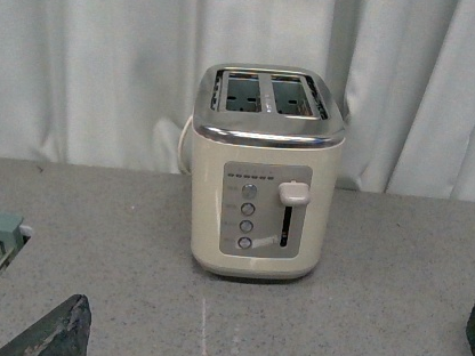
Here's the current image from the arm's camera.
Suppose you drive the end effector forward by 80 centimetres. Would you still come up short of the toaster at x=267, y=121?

no

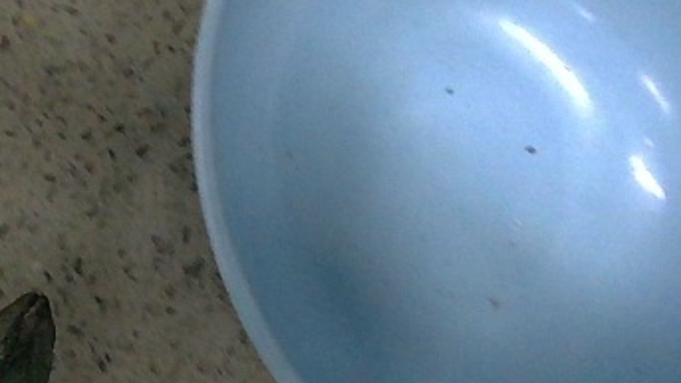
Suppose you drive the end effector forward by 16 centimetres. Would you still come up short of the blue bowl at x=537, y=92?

no

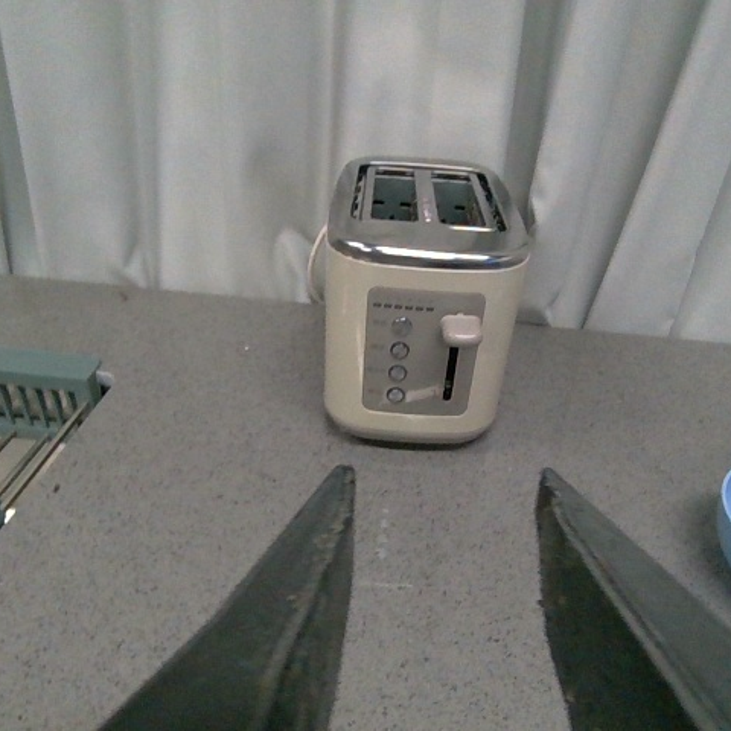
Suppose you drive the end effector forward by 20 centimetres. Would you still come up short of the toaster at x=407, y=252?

yes

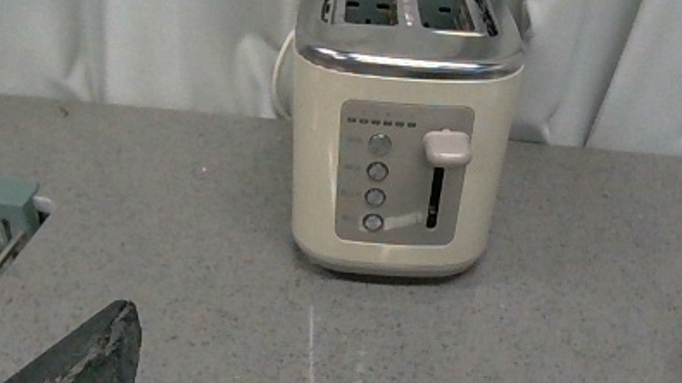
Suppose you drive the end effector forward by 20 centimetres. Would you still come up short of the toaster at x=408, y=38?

yes

